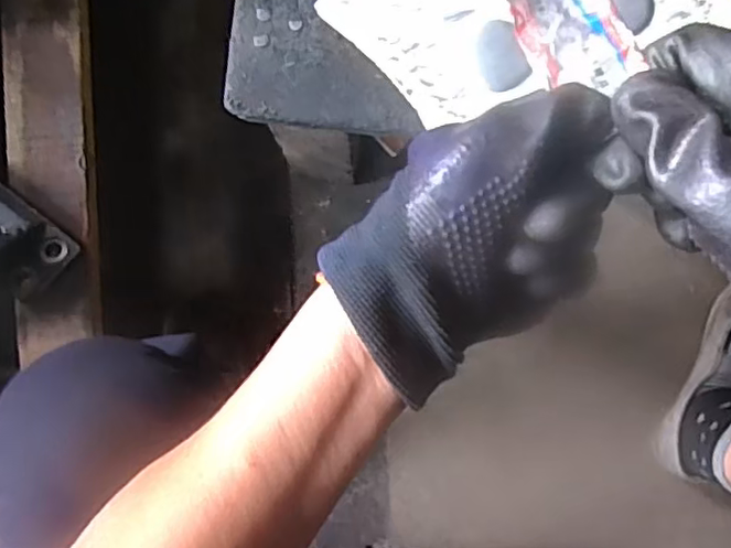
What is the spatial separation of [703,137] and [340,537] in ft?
1.941

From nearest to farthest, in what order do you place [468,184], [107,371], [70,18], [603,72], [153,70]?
[468,184] → [603,72] → [107,371] → [70,18] → [153,70]

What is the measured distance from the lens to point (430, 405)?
67.6 centimetres

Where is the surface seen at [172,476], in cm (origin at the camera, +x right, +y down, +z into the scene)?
(-7.1, 7.4, 24.5)

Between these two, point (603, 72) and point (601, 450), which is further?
point (601, 450)

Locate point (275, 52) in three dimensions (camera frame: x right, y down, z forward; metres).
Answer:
(-0.049, -0.119, 0.361)

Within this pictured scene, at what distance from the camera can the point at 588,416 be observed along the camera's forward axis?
0.686 metres

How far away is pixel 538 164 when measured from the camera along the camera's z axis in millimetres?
229

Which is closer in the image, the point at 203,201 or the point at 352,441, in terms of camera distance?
the point at 352,441

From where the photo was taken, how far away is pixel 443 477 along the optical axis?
26.85 inches

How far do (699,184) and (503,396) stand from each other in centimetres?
50.3

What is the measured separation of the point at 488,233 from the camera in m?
0.233

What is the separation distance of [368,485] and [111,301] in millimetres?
315

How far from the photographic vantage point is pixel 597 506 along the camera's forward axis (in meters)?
0.684

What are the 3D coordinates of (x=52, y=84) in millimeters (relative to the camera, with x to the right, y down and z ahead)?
(-250, -151, 529)

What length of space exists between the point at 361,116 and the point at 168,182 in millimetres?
368

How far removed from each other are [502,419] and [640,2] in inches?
17.55

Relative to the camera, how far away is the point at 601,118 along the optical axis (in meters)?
0.239

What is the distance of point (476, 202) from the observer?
229 mm

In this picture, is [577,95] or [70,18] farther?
[70,18]

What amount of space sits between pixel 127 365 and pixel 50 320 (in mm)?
286

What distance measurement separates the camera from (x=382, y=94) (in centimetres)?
36.2

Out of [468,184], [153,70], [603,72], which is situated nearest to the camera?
[468,184]
